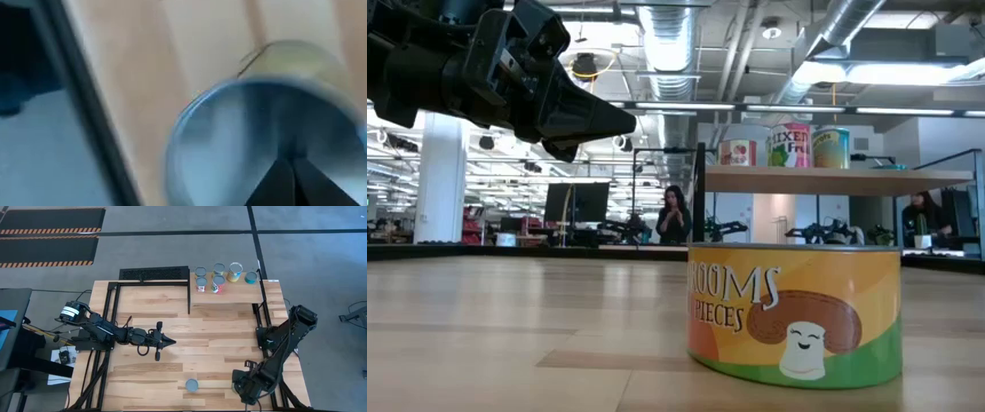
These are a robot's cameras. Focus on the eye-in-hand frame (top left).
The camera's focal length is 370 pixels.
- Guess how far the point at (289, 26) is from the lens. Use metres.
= 0.171
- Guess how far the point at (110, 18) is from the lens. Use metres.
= 0.202
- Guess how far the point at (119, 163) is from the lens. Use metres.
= 0.221
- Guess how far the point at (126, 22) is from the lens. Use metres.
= 0.199
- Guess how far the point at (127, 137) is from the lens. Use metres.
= 0.215
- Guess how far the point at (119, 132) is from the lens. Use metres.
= 0.216
